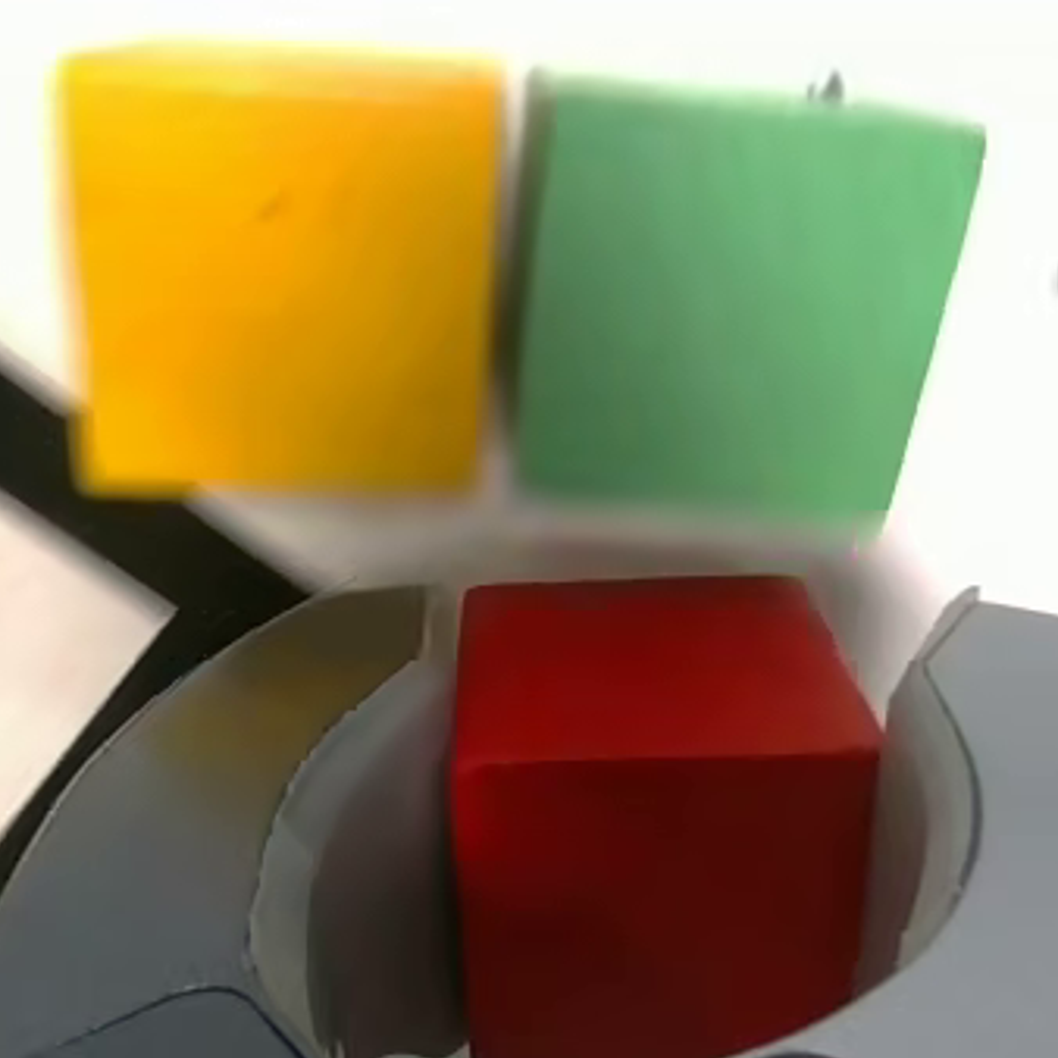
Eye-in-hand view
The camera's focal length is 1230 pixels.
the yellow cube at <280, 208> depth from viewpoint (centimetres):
11.5
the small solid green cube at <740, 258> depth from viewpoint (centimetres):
11.9
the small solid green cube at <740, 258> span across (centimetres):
4.2
